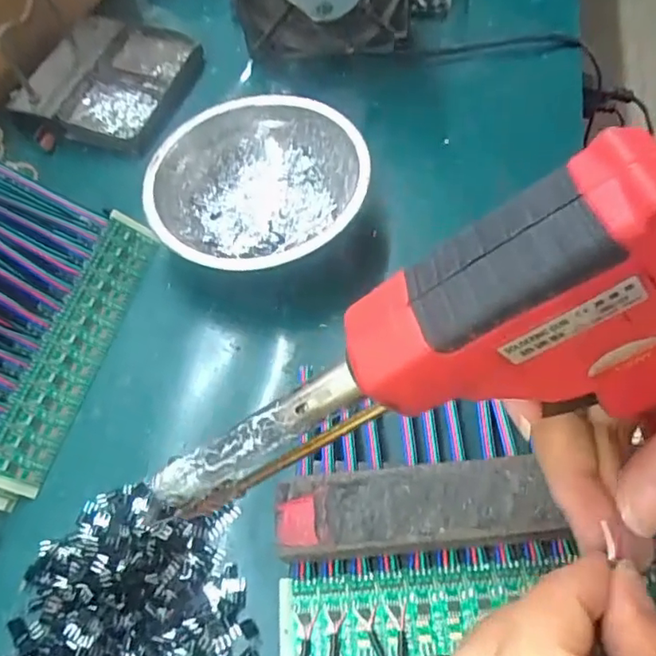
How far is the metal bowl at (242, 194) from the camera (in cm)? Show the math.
Opposite edges: (143, 183), (369, 183)
Actual size ≈ 13.3 cm
Size in pixels = 369 - 143 = 226 px
Focal length ≈ 580 px
Distance from the camera = focal length × actual size / size in pixels = 580 × 13.3 / 226 = 34.1 cm
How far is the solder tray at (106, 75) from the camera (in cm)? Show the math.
Opposite edges: (7, 109), (201, 47)
Actual size ≈ 14.9 cm
Size in pixels = √((201 - 7)² + (109 - 47)²) = 204 px
Distance from the camera = focal length × actual size / size in pixels = 580 × 14.9 / 204 = 42.4 cm
